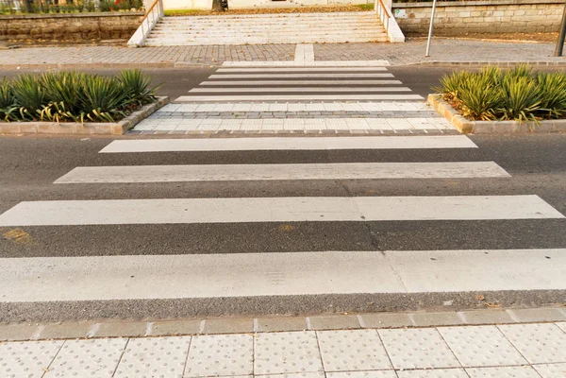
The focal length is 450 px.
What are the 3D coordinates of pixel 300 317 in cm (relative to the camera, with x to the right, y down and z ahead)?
(13, 98, 344)

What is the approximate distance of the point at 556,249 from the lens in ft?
14.0

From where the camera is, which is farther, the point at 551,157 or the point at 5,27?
the point at 5,27

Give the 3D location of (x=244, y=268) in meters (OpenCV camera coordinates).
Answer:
(-0.35, 0.72, 4.04)

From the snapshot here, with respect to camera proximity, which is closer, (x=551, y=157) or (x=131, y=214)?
(x=131, y=214)

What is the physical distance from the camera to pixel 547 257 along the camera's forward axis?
4.16 metres

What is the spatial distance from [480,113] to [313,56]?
9957 mm

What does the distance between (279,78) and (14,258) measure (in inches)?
406

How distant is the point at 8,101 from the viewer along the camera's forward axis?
840cm

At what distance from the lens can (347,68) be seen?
15.1 meters

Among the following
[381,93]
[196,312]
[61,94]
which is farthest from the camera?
[381,93]

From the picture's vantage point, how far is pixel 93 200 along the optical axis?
5422mm

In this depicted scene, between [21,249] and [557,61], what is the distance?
1666cm

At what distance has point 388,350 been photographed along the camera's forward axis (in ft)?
9.97

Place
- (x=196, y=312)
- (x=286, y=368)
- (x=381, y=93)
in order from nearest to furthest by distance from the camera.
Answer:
(x=286, y=368)
(x=196, y=312)
(x=381, y=93)

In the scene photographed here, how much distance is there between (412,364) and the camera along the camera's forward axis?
2.90 metres

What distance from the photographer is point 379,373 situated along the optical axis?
2828 millimetres

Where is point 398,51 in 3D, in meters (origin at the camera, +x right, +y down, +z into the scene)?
(4.60, -5.47, 17.78)

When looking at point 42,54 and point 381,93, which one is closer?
point 381,93

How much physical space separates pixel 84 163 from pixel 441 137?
584 centimetres

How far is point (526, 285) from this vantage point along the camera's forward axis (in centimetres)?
377

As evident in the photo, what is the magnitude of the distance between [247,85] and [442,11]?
50.1 ft

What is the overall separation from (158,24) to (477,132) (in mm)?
18859
